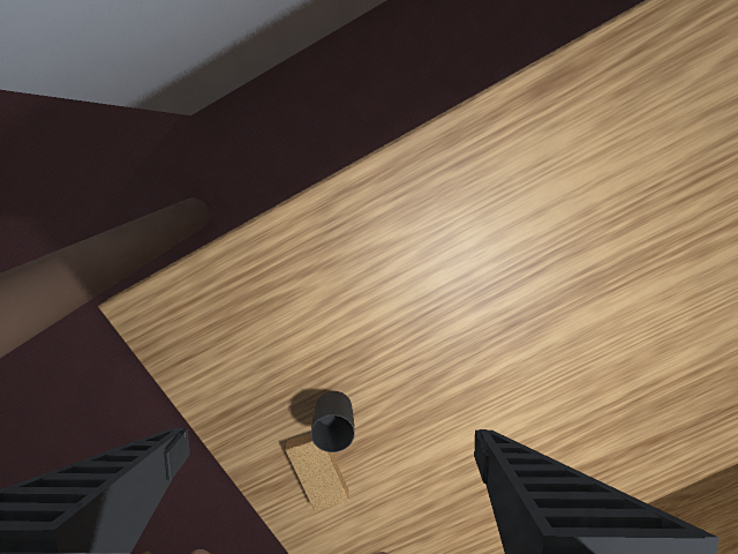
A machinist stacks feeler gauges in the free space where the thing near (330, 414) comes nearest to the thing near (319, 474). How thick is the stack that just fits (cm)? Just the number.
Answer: 1.0
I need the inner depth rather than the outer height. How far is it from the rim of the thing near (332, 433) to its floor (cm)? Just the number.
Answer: 4.5
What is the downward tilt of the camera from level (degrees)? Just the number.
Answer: 73
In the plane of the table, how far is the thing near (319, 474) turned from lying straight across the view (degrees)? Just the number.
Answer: 71
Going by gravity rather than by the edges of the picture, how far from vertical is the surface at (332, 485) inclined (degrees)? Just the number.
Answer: 89
